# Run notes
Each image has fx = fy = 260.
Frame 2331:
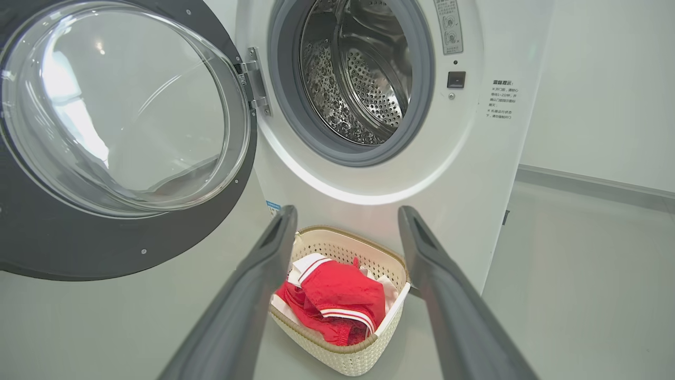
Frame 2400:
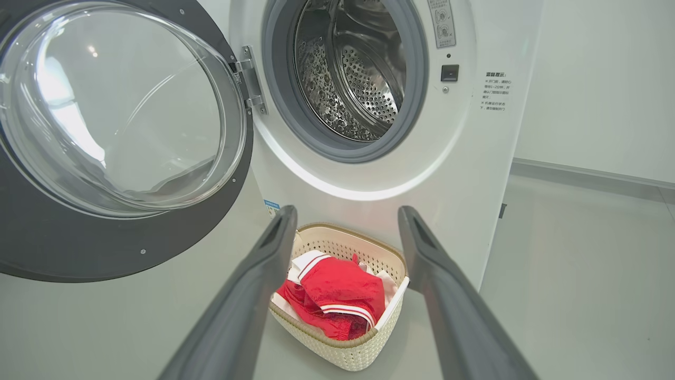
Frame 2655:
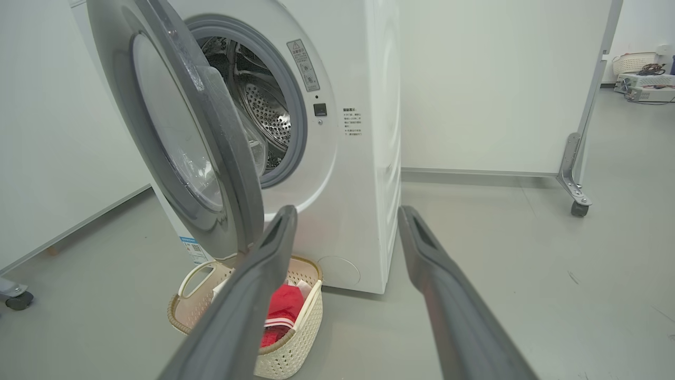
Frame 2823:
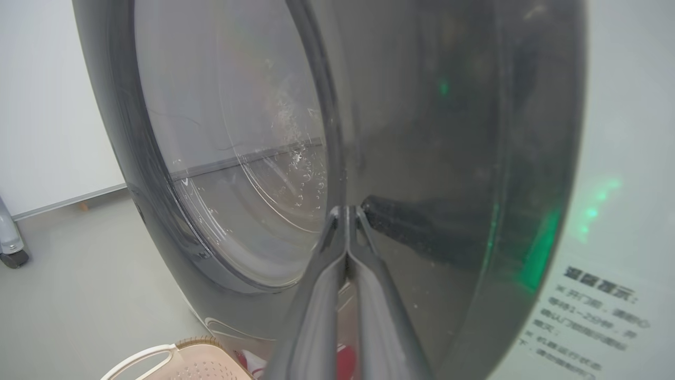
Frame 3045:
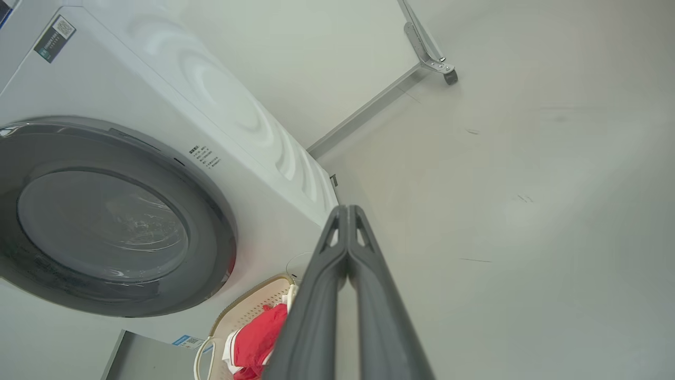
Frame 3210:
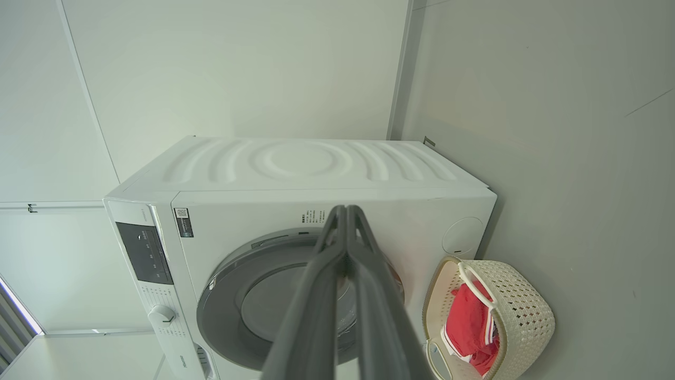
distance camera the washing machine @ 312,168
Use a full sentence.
From the viewpoint of this photo, the washing machine @ 312,168 is 68.4 cm away.
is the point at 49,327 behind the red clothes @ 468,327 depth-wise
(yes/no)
Yes
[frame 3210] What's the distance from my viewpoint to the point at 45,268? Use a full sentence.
The point at 45,268 sits 108.5 cm from the camera.
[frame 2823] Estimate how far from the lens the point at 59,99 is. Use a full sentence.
The z-distance from the camera to the point at 59,99 is 72.8 cm.
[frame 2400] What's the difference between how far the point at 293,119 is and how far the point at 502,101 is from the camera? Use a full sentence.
Depth-wise, the point at 293,119 exceeds the point at 502,101 by 21.4 cm.
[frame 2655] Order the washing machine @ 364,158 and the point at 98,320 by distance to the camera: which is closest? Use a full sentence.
Comparing how far the washing machine @ 364,158 and the point at 98,320 are from the camera, the nearer is the washing machine @ 364,158.
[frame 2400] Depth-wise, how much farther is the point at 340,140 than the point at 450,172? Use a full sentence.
The depth of the point at 340,140 minus the depth of the point at 450,172 comes out to 12.5 cm.
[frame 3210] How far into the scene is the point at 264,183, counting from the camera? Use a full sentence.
The camera sees the point at 264,183 at a depth of 57.7 cm.
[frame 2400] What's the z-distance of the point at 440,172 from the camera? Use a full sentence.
The point at 440,172 sits 41.8 cm from the camera.
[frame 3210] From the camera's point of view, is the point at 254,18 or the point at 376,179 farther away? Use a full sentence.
When the point at 376,179 and the point at 254,18 are compared by camera distance, the farther is the point at 254,18.
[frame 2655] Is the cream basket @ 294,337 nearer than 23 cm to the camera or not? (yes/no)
No
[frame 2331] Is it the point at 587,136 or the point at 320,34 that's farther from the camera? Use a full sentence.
Of the point at 587,136 and the point at 320,34, the one farther from the camera is the point at 587,136.
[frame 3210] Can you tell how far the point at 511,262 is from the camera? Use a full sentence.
The depth of the point at 511,262 is 57.5 cm.
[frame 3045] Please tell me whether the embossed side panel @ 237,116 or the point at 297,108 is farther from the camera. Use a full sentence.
Of the embossed side panel @ 237,116 and the point at 297,108, the one with the larger depth is the point at 297,108.
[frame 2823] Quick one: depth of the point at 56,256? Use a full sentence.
The point at 56,256 sits 77.6 cm from the camera.
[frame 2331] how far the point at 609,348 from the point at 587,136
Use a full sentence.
The estimated distance from the point at 587,136 to the point at 609,348 is 61.4 cm.
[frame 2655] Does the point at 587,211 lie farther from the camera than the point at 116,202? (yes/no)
No
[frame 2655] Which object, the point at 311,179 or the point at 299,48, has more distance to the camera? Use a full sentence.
Seen from the camera, of the point at 311,179 and the point at 299,48 the further one is the point at 311,179.
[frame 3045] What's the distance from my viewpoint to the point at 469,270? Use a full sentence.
Looking through the camera, the point at 469,270 is about 51.4 cm away.
